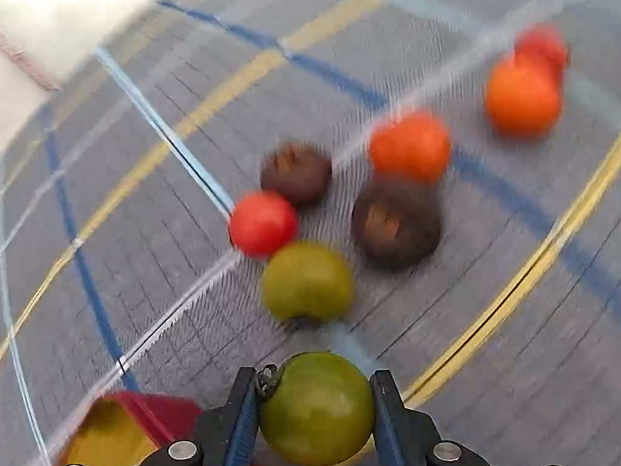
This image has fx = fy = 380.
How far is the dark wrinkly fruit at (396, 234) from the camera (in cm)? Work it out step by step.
Physical span ~ 3.7 cm
Edge pixels: (396, 178), (396, 270)
Span in pixels = 270 - 178 = 92 px
Depth = focal length * physical span / span in pixels = 380 * 3.7 / 92 = 15.3 cm
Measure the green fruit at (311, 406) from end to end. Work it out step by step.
Physical span ~ 3.2 cm
Edge pixels: (275, 388), (369, 436)
Span in pixels = sqrt((369 - 275)**2 + (436 - 388)**2) = 106 px
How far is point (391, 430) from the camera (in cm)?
8.9
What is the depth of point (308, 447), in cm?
10.4
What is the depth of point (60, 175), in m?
0.269
